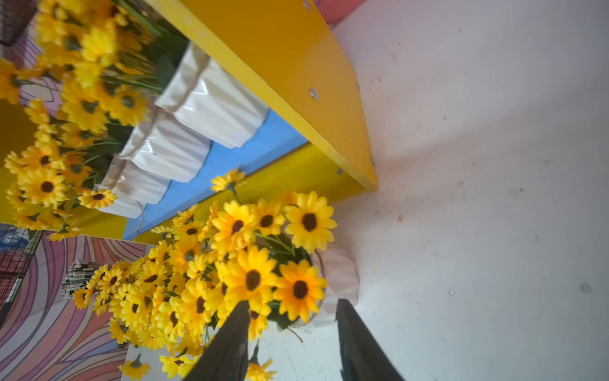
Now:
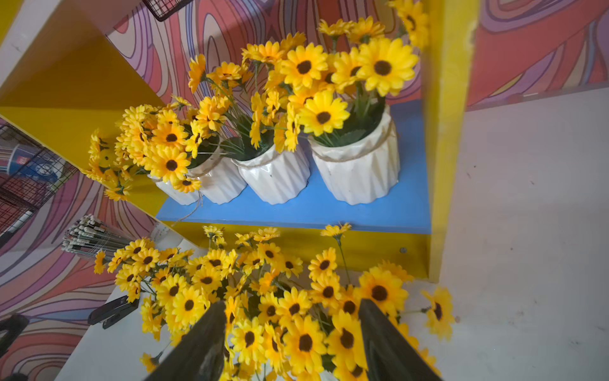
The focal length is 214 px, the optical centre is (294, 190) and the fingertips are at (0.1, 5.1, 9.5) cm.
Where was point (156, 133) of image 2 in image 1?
[27, 162]
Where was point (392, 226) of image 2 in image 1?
[271, 152]
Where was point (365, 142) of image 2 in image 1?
[181, 70]
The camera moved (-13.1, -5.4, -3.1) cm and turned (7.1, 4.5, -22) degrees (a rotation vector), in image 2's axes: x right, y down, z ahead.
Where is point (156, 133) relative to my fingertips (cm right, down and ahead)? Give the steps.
Match in image 1: (27, 162)
Lens distortion: small
With the camera's turn undone = (27, 162) rotated by (-7.1, -4.5, 22) degrees = (20, 79)
Shift in x = 20 - 156 = -136 px
Pixels from centre = 20 - 294 = -274 px
Depth = (focal length * move right - pixels from centre * move ahead) / shift = (214 * (-13.1) - (-274) * (-3.1)) / (-136) = (-2803.4 - 849.4) / (-136) = -3652.8 / (-136) = 26.9 cm
Right of the camera: about -17.4 cm
Down from the camera: about -6.6 cm
Offset = (right, down, depth) - fingertips = (-17.4, -6.6, 26.9) - (0.1, 5.1, 9.5) = (-17.5, -11.7, 17.4) cm
Between the fingers? no
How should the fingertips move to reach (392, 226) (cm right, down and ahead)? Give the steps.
Match in image 1: (271, 152)
Lens distortion: small
With the camera's turn undone = (271, 152) rotated by (-7.1, -4.5, 22) degrees = (266, 169)
Shift in x = 266 - 392 = -126 px
Pixels from centre = 266 - 294 = -28 px
Depth = (focal length * move right - pixels from centre * move ahead) / shift = (214 * (-13.1) - (-28) * (-3.1)) / (-126) = (-2803.4 - 86.8) / (-126) = -2890.2 / (-126) = 22.9 cm
Right of the camera: about 10.5 cm
Down from the camera: about 3.7 cm
Offset = (right, down, depth) - fingertips = (10.5, 3.7, 22.9) - (0.1, 5.1, 9.5) = (10.4, -1.4, 13.4) cm
Between the fingers? no
